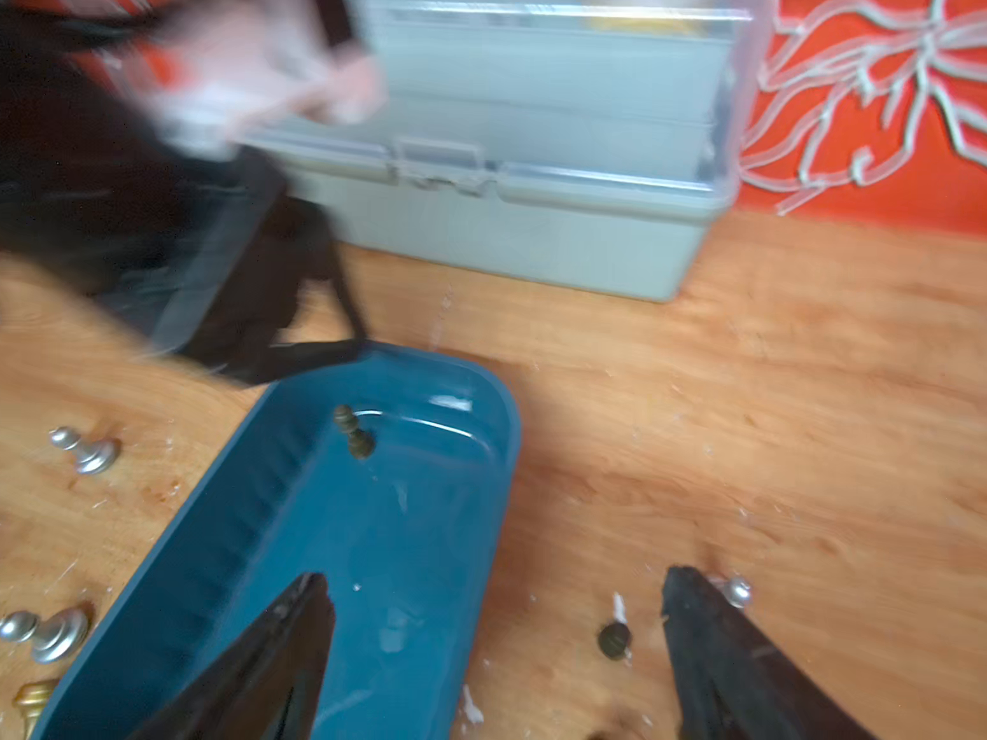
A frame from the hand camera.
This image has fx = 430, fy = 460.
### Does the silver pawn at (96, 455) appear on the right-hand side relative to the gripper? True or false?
false

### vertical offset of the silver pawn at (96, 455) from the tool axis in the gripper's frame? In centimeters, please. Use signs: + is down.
12.1

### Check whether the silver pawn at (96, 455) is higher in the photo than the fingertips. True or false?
true

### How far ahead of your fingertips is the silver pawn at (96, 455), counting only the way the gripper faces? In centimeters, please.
18.7

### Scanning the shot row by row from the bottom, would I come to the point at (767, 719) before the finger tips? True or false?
true

